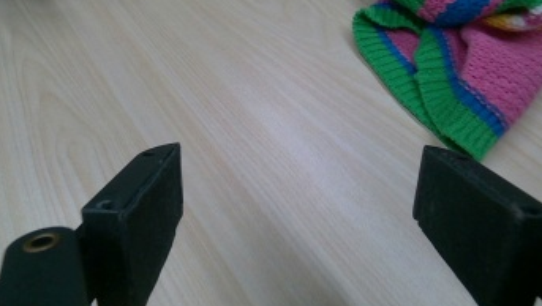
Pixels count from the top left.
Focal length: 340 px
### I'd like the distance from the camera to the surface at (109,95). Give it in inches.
It's about 8.5 in away.

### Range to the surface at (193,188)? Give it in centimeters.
Close to 17.6 cm.

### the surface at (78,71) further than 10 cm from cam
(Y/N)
Y

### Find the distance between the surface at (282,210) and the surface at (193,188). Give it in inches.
Straight line: 1.8 in.

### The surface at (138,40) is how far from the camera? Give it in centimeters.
I'd estimate 24.1 cm.

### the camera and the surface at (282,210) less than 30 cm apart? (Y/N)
Y

